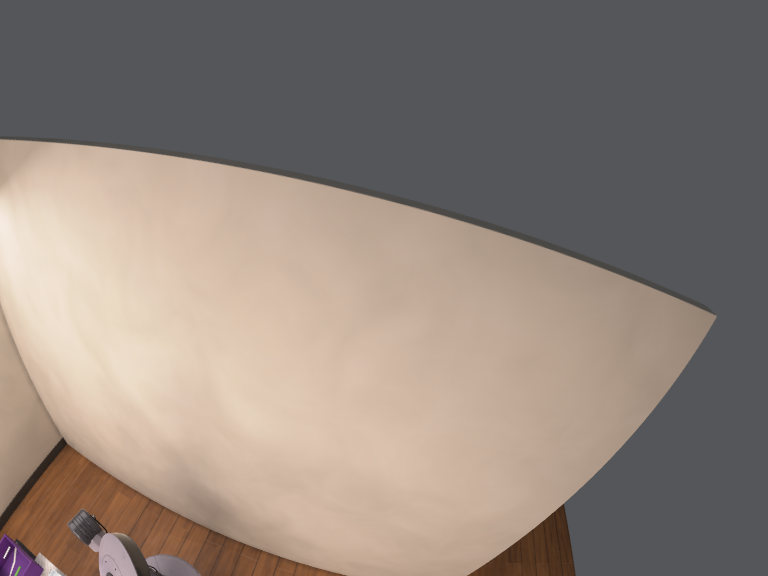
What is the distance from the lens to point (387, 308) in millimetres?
816

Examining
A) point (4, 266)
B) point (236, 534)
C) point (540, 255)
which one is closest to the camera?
point (540, 255)

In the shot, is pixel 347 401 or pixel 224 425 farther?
pixel 224 425

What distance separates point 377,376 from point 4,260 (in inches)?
76.54

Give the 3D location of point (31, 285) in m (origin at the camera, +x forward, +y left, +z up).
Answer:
(1.056, 1.635, 0.012)

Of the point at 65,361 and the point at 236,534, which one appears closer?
the point at 65,361

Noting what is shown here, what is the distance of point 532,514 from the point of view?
1.174m

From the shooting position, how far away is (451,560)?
1482 mm

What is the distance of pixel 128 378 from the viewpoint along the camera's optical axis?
115.6cm

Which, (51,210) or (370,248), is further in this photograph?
(51,210)

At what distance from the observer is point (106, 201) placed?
2.615 ft

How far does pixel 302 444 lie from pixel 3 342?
212.1 cm

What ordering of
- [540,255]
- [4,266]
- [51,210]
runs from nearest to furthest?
[540,255] → [51,210] → [4,266]

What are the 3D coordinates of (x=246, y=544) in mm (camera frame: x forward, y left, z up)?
(1846, 941, -1755)

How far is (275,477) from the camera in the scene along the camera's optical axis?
1265 mm

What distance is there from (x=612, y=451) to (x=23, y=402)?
3.341 m

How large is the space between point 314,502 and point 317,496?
2.74 inches

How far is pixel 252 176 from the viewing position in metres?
0.715

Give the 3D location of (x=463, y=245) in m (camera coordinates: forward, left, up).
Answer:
(0.720, -0.166, 0.089)

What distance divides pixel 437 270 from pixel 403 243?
94 millimetres

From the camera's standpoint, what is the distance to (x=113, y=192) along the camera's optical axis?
2.561 feet

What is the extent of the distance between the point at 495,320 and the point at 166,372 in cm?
109.9

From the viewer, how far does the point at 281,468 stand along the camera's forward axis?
1.220 metres
